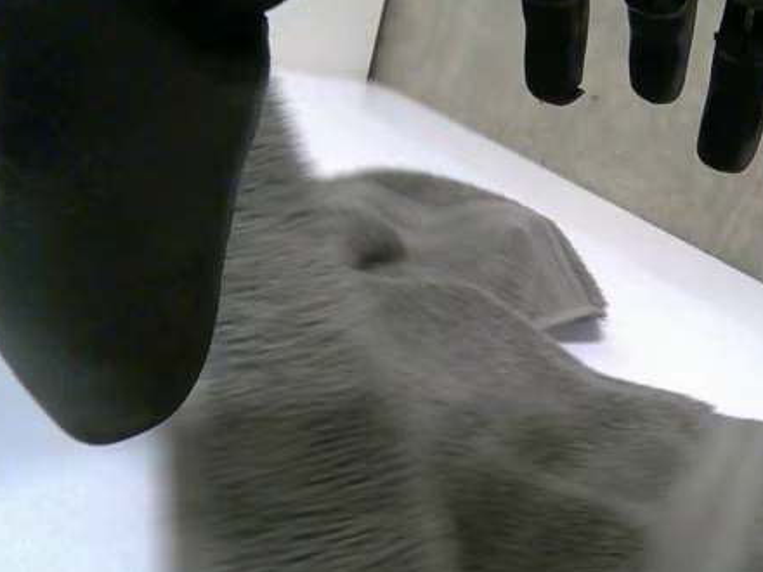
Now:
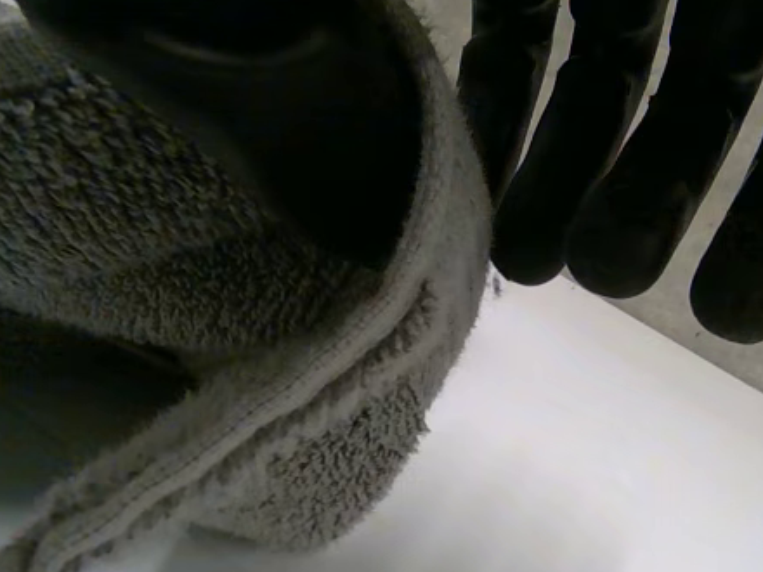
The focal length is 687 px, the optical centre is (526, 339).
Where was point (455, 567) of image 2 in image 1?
out of view
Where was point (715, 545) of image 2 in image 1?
out of view
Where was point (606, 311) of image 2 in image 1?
out of view
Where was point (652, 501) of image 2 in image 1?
out of view
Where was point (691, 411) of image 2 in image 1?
out of view
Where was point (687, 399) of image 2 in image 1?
out of view
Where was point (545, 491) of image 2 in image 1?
out of view
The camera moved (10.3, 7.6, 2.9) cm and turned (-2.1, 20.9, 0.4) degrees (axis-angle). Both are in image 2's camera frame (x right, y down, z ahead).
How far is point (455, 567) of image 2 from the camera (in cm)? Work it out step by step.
In image 1: out of view, so can't triangulate
Estimated depth ≈ 21.9 cm
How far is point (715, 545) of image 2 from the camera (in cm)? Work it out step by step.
In image 1: out of view, so can't triangulate
Estimated depth ≈ 32.3 cm
